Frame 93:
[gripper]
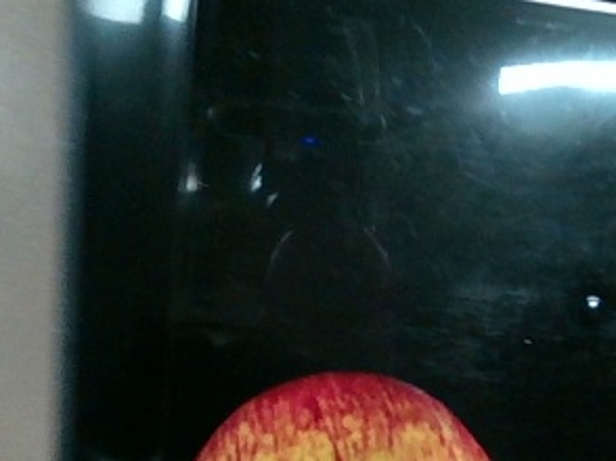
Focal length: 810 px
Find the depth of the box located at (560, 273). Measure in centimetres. 28.1 centimetres
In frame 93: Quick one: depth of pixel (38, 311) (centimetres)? 28.7 centimetres
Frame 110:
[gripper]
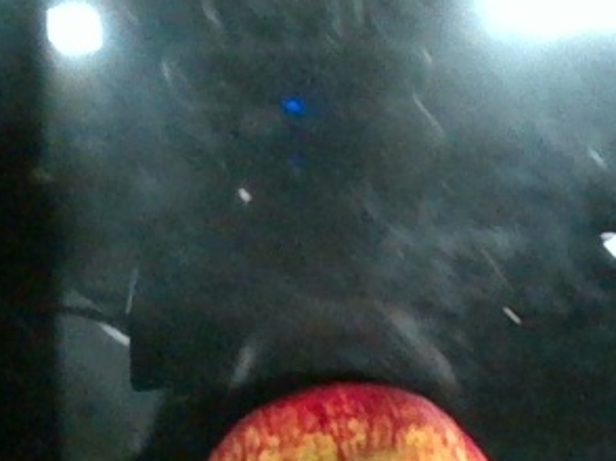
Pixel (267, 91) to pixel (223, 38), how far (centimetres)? 1.3 centimetres
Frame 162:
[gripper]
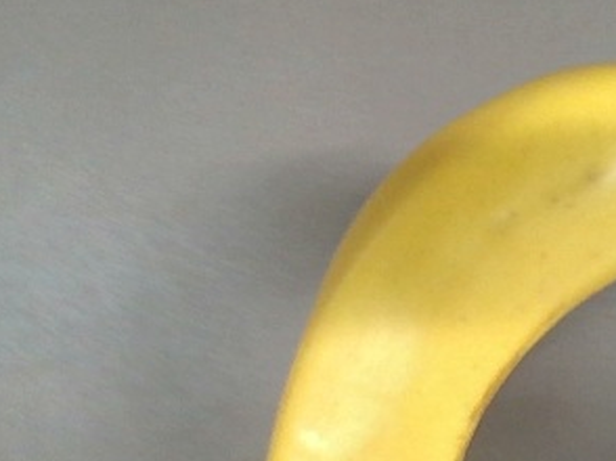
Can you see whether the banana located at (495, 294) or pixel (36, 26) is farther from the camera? pixel (36, 26)
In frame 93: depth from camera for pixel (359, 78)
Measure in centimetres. 27.3 centimetres
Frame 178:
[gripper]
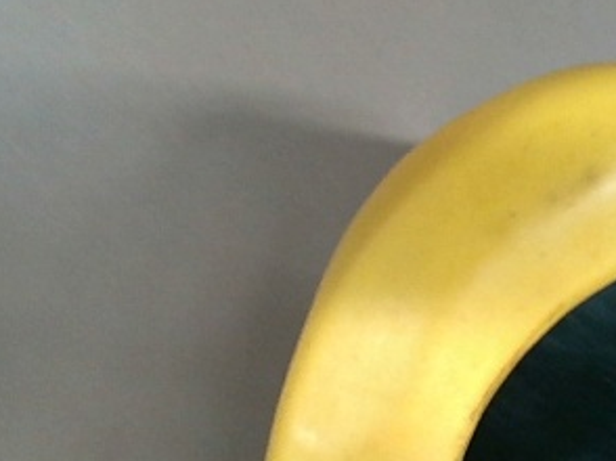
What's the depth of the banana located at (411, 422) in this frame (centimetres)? 12.7 centimetres
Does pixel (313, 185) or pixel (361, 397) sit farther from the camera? pixel (313, 185)
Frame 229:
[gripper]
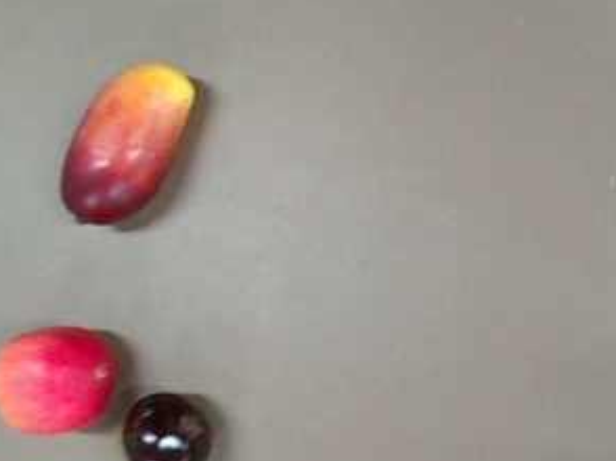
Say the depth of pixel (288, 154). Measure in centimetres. 58.9 centimetres
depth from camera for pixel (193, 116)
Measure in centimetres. 60.5 centimetres
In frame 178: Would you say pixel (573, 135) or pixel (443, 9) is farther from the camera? pixel (443, 9)
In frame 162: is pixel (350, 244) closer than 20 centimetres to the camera yes
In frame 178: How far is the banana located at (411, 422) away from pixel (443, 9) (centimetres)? 21.1 centimetres
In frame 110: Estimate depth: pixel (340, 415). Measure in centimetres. 15.4 centimetres
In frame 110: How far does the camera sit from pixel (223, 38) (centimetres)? 16.9 centimetres
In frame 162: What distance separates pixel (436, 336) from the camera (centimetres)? 12.4 centimetres
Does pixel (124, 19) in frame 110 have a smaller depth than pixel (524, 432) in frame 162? yes
